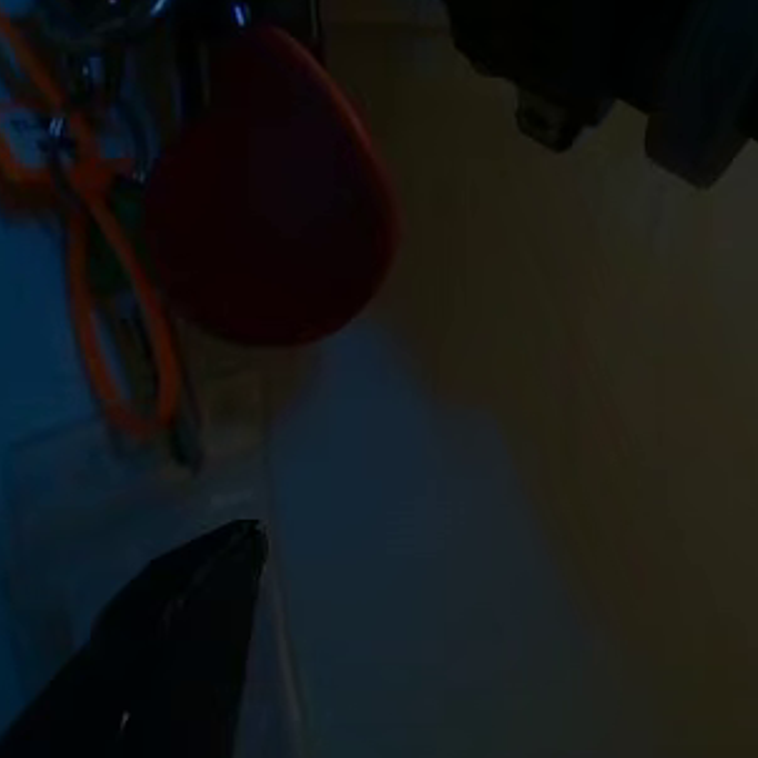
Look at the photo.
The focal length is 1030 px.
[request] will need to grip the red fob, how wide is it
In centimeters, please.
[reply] Approximately 3.6 centimeters.
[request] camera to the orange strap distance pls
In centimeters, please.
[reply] Approximately 15.7 centimeters.
